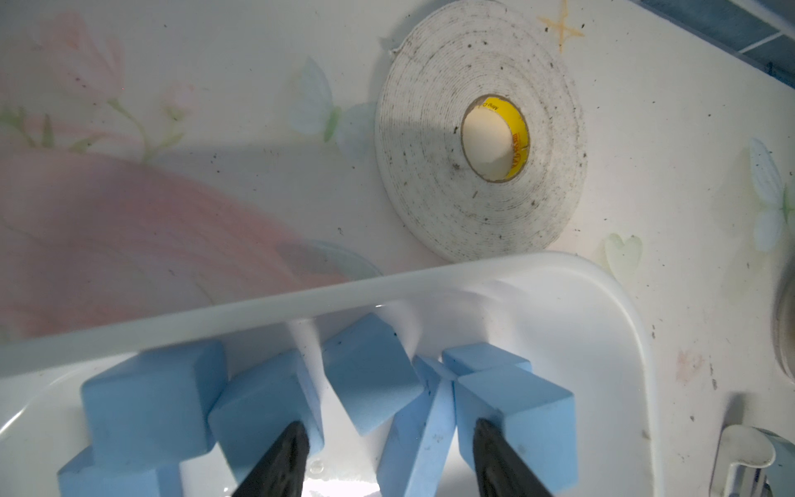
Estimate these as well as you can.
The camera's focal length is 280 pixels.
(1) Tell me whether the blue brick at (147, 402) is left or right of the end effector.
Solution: left
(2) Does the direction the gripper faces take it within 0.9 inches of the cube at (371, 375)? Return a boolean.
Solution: true
